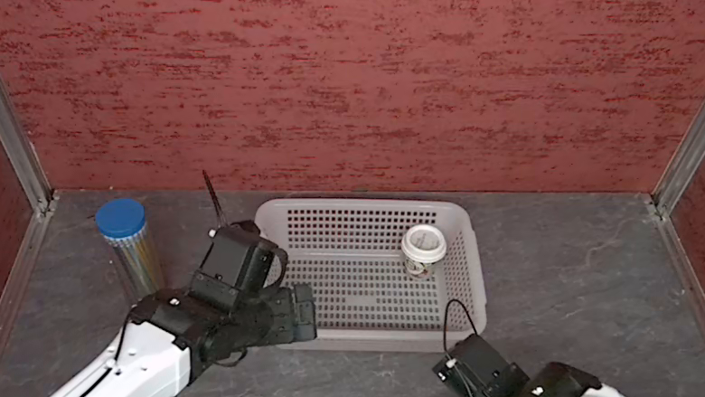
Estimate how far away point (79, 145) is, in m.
1.185
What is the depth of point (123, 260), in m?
0.961
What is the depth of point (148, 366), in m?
0.537
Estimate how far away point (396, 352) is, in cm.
102.3
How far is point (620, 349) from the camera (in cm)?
103.3
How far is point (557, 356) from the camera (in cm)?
101.2
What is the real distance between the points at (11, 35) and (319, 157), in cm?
54.0
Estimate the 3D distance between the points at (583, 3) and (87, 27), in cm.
74.9
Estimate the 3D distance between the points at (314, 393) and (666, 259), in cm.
67.7
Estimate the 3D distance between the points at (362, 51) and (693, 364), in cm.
71.0
